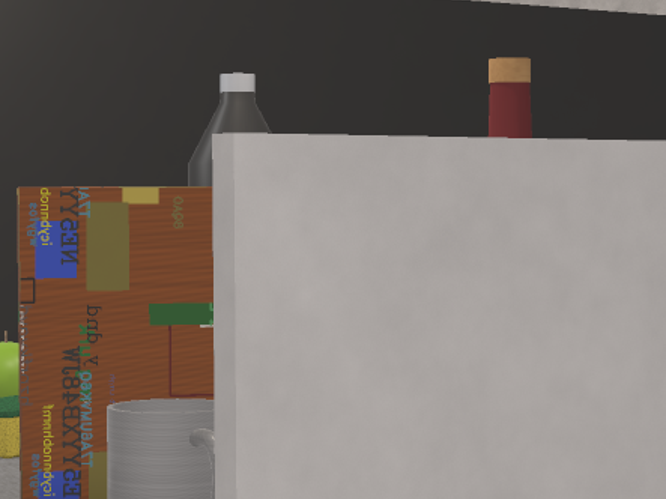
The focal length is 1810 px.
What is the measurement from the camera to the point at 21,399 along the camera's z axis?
114.2 cm

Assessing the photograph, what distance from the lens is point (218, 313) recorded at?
0.911 meters

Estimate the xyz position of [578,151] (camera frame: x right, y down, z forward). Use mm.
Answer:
(140, -56, 1035)

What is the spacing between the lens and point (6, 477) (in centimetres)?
131.7

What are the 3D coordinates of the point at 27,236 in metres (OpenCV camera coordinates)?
(-0.192, -0.008, 1.140)

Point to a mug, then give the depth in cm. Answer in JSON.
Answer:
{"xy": [161, 472], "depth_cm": 104.7}

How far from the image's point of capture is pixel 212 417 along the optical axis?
105.8 centimetres

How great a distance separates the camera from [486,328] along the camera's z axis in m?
0.997

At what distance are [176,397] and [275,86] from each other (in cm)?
104.8

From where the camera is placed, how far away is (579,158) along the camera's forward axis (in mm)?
1036

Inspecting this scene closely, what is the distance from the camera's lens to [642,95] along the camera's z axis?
2.534 m

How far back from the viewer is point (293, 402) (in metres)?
0.921

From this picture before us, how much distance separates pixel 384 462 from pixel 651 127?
1669mm

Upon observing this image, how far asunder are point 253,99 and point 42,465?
530 millimetres
